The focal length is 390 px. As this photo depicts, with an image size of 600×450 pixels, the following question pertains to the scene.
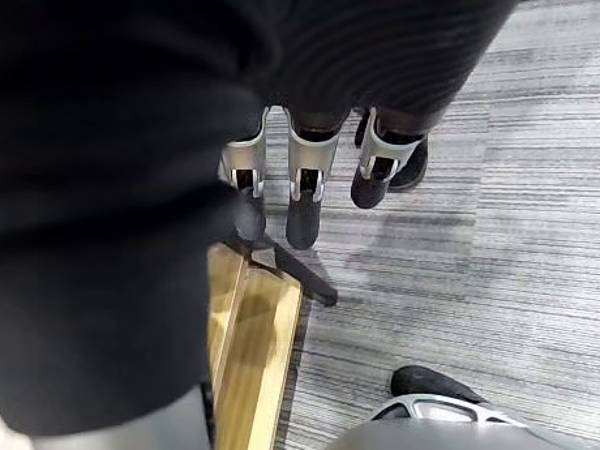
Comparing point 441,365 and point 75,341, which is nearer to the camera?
point 75,341

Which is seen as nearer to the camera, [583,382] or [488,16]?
[488,16]

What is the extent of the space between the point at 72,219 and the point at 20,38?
0.020 m

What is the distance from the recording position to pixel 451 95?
0.097 metres

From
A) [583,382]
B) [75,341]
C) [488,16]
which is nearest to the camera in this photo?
[75,341]

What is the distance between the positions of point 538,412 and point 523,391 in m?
0.026

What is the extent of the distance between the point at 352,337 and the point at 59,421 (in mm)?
521

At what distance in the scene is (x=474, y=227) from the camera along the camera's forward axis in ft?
1.767

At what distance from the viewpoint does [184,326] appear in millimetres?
55

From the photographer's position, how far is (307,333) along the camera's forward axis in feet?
1.846

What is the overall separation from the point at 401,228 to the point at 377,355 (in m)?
0.179

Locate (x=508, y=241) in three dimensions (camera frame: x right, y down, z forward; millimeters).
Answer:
(268, 24, 523)

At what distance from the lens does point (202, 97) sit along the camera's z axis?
51 millimetres

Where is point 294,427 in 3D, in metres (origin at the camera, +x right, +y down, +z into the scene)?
(-0.009, 0.281, 0.524)

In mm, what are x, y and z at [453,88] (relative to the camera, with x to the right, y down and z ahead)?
(33, -29, 89)

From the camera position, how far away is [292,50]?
0.221 feet

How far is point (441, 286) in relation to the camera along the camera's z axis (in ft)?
1.732

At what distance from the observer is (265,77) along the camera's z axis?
0.216ft

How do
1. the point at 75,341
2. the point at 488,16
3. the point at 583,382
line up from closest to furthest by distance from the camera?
the point at 75,341, the point at 488,16, the point at 583,382

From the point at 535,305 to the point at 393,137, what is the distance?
468mm

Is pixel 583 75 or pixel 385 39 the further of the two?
pixel 583 75

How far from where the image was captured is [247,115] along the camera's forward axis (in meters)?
0.064

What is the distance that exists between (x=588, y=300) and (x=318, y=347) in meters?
0.337
